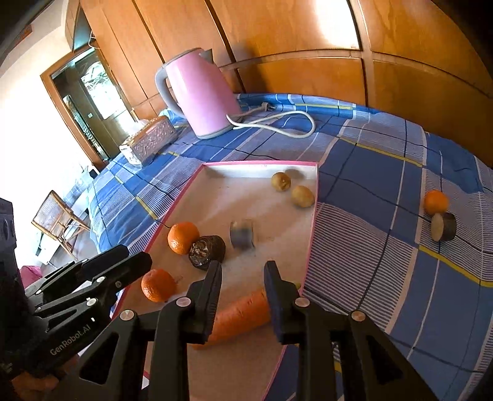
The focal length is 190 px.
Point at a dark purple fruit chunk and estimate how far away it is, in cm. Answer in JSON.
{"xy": [242, 237], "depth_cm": 20.0}
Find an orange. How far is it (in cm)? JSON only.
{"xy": [182, 237], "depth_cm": 20.7}
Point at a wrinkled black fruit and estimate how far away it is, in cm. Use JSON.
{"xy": [205, 252], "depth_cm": 19.5}
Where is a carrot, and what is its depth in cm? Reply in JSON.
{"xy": [239, 318], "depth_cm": 13.8}
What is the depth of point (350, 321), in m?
0.062
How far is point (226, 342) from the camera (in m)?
0.148
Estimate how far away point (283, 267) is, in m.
0.184
